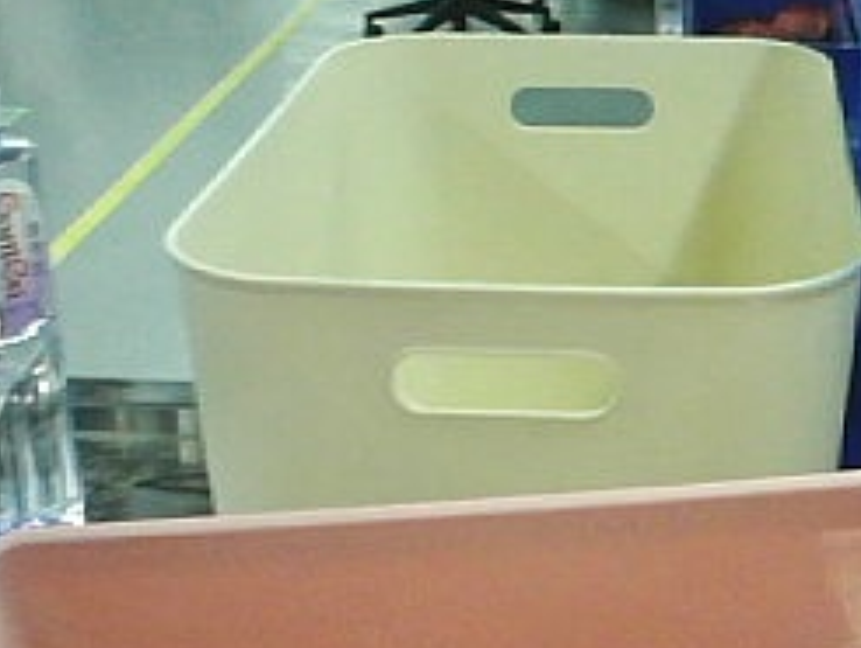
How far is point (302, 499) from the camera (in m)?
0.640
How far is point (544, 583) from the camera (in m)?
0.427
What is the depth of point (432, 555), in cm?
41.3
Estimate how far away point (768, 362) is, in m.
0.595
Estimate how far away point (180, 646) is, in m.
0.439
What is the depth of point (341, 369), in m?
0.611
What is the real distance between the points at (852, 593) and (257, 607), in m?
0.149
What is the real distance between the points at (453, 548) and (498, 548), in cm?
1.1
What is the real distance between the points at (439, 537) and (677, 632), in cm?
7.8
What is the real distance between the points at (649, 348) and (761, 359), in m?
0.039
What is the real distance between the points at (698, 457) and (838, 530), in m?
0.205
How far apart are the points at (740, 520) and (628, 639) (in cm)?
6.0
